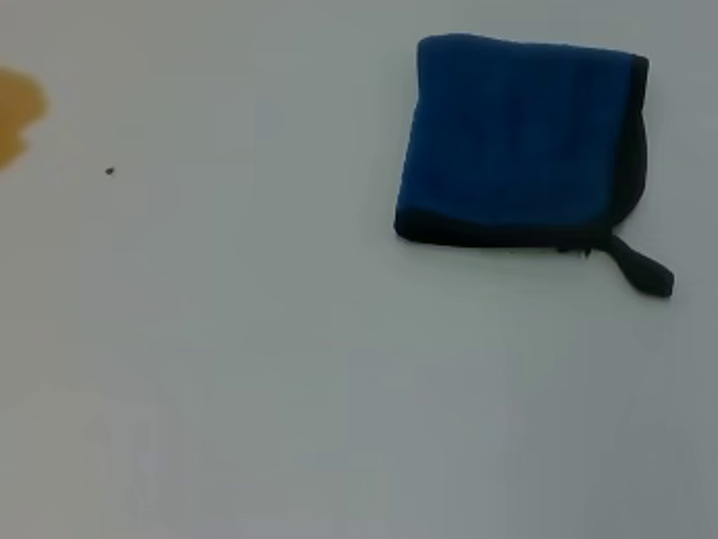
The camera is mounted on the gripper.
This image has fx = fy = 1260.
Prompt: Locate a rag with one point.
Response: <519, 138>

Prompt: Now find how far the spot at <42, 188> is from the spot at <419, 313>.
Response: 18.4 cm.

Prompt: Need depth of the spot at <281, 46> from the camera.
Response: 63.2 cm.

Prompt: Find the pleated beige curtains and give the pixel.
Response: No pleated beige curtains in view.

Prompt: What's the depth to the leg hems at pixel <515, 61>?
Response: No leg hems in this image.

